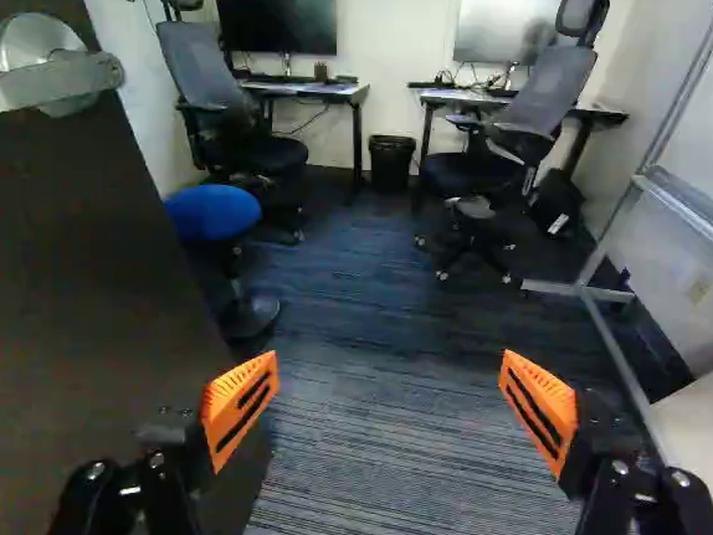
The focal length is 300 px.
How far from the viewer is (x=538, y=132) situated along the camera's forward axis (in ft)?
3.576

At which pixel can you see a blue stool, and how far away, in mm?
(211, 214), 1015 mm

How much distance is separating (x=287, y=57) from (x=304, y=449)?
2.647m

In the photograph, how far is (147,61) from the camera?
6.263 feet

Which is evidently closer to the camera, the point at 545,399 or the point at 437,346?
the point at 545,399

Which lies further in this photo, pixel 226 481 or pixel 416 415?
pixel 416 415

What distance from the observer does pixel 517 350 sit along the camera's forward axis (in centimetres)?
119.5

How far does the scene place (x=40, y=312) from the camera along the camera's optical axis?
29.2cm

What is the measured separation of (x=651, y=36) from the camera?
1.535 metres

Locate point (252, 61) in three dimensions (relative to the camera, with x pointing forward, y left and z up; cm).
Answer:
(254.8, 81.1, 162.8)

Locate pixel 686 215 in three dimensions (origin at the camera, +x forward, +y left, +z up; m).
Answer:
(0.782, -0.962, 0.156)

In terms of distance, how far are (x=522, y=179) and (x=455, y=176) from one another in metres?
0.288

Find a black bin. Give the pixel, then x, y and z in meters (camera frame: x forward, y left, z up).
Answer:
[391,159], at (2.419, -0.287, 0.857)

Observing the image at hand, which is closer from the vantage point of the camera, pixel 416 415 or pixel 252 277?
pixel 416 415

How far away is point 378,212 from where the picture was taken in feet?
7.415

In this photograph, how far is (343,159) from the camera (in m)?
2.815

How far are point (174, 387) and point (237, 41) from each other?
8.709ft

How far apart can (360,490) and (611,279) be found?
5.390 feet

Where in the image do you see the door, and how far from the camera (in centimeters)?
[86, 303], 33.2 centimeters

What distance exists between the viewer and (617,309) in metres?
1.365
